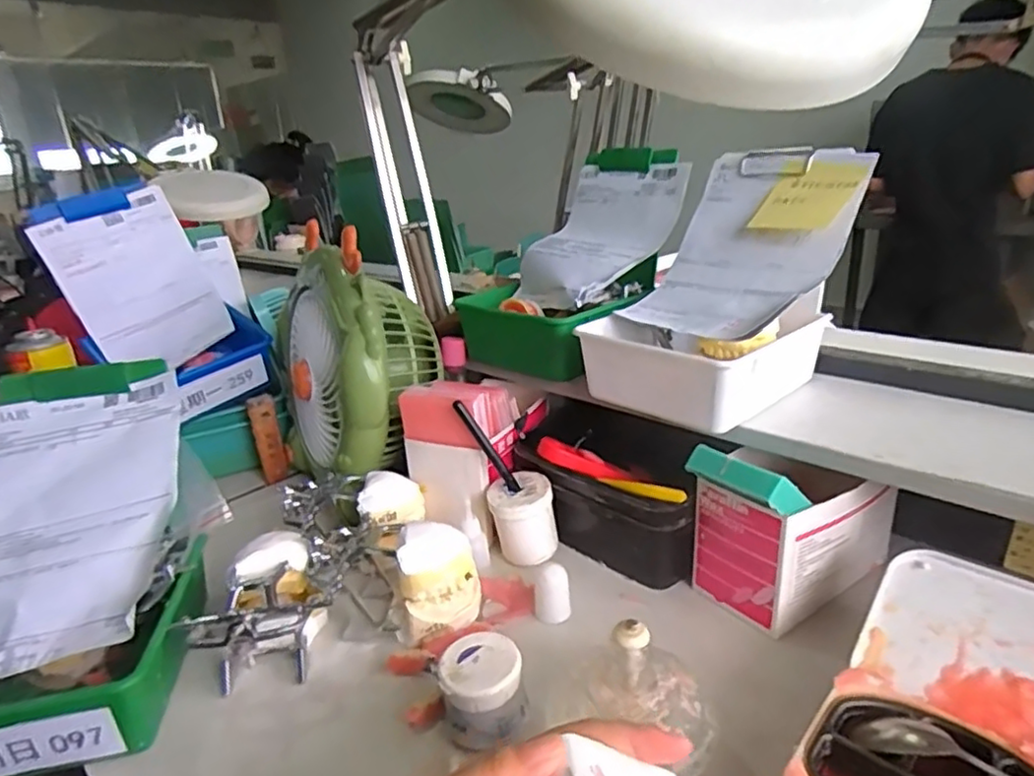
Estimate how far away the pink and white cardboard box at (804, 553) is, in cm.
52.1
